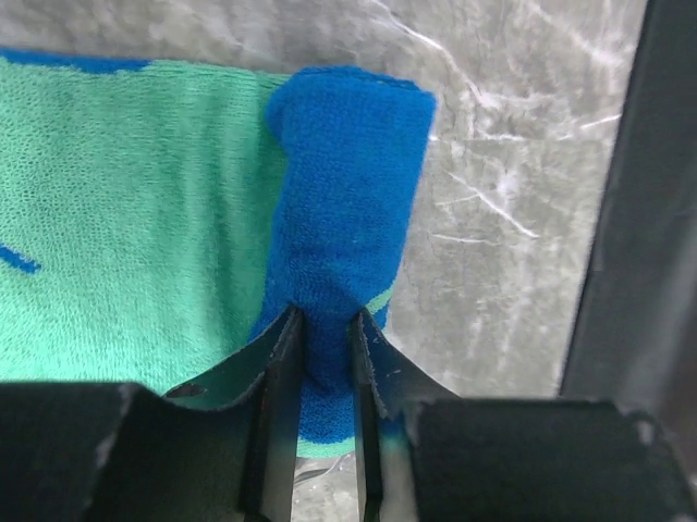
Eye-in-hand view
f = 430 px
* **the teal towel seen at (141, 218) camera distance:** 138 mm
* **the spot at (602, 34) camera distance:** 158 mm
* **the spot at (492, 294) camera distance:** 189 mm
* **the spot at (423, 384) camera distance:** 81 mm
* **the spot at (609, 386) camera distance:** 228 mm
* **the spot at (358, 369) camera distance:** 89 mm
* **true distance the spot at (602, 34) to the spot at (492, 294):** 109 mm
